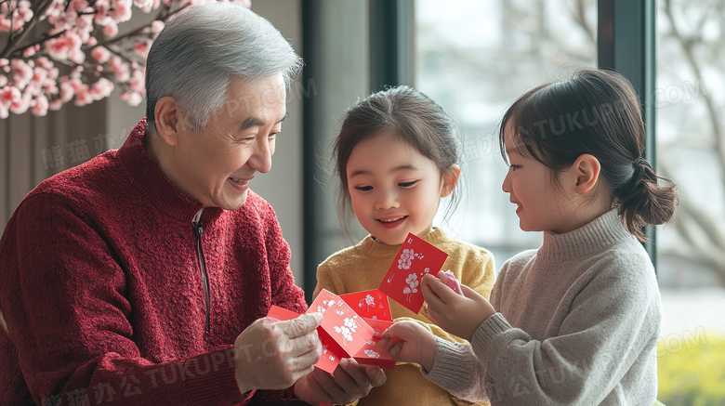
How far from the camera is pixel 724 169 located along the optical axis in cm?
242

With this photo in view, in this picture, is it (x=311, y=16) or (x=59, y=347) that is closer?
(x=59, y=347)

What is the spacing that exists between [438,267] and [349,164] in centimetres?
43

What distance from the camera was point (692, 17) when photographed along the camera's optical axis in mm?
2283

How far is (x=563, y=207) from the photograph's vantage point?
1239 millimetres

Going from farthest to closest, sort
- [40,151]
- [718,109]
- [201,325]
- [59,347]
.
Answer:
[40,151] > [718,109] > [201,325] > [59,347]

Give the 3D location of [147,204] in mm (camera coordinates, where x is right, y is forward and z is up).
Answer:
(-517, 1403, -4)

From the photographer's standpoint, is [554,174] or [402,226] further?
[402,226]

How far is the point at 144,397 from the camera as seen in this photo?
45.2 inches

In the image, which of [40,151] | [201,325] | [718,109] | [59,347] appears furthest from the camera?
[40,151]

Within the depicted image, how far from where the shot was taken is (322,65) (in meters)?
3.37

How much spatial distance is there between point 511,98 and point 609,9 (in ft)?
3.12

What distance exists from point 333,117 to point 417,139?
1896mm

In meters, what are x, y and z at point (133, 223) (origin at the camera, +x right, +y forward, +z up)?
(-0.54, 1.37, -0.05)

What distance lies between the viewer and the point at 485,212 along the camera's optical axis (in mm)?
2689

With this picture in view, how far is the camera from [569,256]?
125cm

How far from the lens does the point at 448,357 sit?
128 cm

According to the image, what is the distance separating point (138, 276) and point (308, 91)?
88.7 inches

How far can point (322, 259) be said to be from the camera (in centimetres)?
342

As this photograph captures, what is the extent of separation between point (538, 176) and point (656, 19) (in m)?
0.86

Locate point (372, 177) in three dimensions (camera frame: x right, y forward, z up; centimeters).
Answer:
(3, 153, 7)

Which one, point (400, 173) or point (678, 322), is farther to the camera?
point (678, 322)

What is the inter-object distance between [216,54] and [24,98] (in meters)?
1.38
